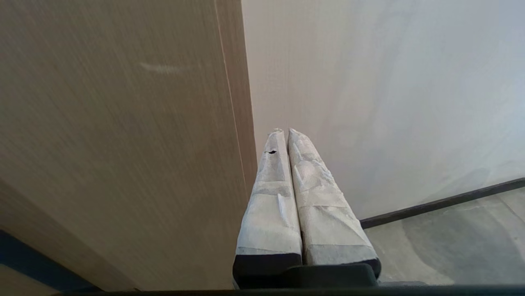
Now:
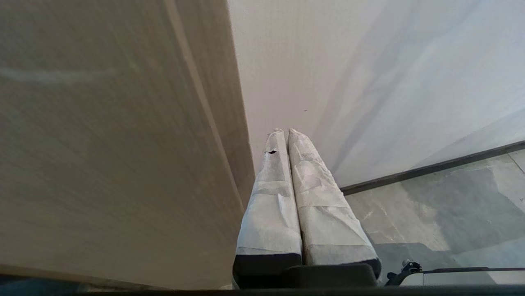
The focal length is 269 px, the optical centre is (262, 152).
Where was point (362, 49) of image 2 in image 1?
[339, 88]
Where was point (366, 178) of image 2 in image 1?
[362, 216]
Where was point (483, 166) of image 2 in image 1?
[474, 206]
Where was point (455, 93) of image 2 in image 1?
[426, 129]
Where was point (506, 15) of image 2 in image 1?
[447, 65]
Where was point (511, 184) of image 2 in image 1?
[503, 223]
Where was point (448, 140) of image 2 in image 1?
[432, 177]
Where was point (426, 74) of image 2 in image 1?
[396, 111]
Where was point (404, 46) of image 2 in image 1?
[373, 87]
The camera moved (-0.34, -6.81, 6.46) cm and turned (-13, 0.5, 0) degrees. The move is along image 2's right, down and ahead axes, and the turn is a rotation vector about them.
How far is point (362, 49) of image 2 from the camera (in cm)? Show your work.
In image 1: (339, 88)
Lens distortion: small
Without the rotation = (339, 88) rotated by (13, -0.5, 0) degrees = (343, 19)
Parallax in y = 19 - 49 = -30 px
Pixels from centre = 19 - 152 = -133 px
Depth = (focal length * move down - pixels from centre * move ahead) / parallax = (269 * (-6.81) - (-133) * 6.46) / (-30) = (-1831.89 - (-859.18)) / (-30) = -972.71 / (-30) = 32.4 cm
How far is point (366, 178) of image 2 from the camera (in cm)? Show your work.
In image 1: (362, 216)
Lens distortion: small
Without the rotation = (362, 216) rotated by (13, -0.5, 0) degrees = (357, 154)
Parallax in y = 154 - 178 = -24 px
Pixels from centre = 154 - 152 = 2 px
Depth = (focal length * move down - pixels from centre * move ahead) / parallax = (269 * (-6.81) - 2 * 6.46) / (-24) = (-1831.89 - 12.92) / (-24) = -1844.81 / (-24) = 76.9 cm
